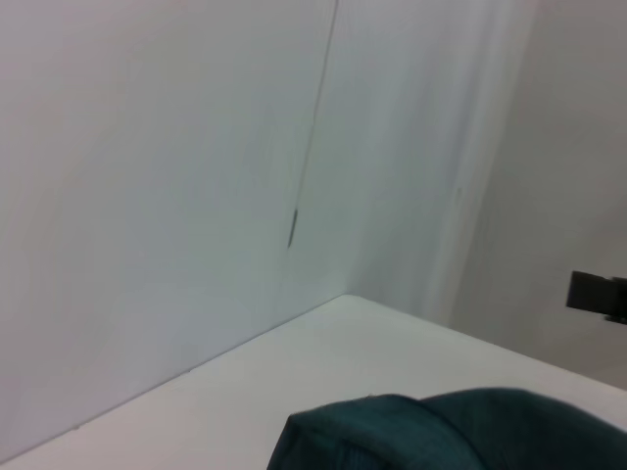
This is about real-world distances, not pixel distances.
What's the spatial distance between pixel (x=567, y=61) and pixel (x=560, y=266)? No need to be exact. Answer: 53 centimetres or so.
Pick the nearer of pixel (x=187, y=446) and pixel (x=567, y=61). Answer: Going with pixel (x=187, y=446).
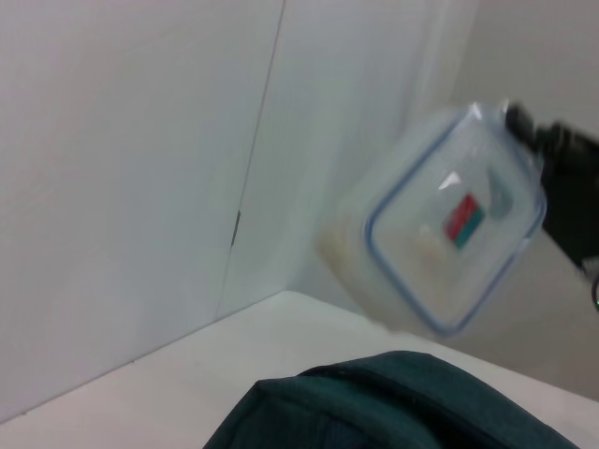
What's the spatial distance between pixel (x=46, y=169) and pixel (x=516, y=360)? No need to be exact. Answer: 154 centimetres or so.
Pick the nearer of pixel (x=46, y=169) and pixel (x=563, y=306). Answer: Going with pixel (x=46, y=169).
